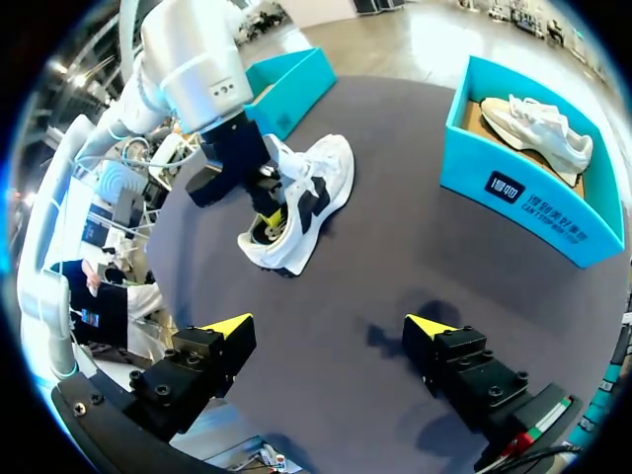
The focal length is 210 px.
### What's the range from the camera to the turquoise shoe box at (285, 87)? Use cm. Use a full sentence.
Seen from the camera, the turquoise shoe box at (285, 87) lies at a depth of 41.3 cm.

